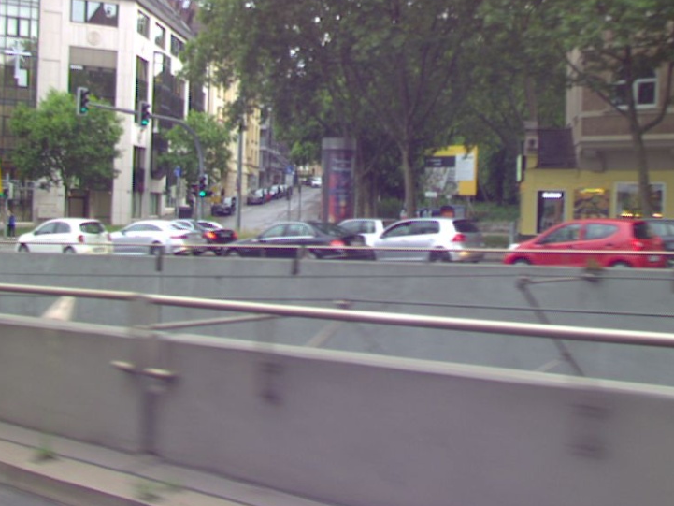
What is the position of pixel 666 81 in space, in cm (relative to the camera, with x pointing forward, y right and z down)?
(3413, 1201, -609)

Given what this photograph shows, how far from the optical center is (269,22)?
34.8 metres

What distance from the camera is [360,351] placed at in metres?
15.3

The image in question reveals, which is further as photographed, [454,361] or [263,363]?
[263,363]

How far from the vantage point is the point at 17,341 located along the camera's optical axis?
20.9m

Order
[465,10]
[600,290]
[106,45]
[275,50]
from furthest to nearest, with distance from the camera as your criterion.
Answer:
1. [106,45]
2. [275,50]
3. [465,10]
4. [600,290]

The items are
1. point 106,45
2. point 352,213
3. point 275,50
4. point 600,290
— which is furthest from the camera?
point 106,45

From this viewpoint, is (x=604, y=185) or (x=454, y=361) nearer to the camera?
(x=454, y=361)

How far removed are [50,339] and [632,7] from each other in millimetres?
16396

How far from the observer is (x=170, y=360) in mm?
18012

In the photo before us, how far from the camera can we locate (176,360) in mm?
17991

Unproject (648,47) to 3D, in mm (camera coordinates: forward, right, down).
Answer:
(28226, 9402, -6051)

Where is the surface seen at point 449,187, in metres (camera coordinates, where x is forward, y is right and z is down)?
(69.24, 8.32, -4.76)

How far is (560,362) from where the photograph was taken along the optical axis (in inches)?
525

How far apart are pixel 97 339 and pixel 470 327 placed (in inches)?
344

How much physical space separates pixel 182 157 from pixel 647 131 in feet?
174

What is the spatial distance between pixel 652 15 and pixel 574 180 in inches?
452

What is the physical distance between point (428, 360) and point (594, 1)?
548 inches

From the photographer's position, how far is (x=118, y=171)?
2814 inches

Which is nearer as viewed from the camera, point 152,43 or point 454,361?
point 454,361

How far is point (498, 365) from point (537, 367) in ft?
2.01

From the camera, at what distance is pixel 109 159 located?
62969 millimetres

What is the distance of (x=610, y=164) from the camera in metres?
36.5
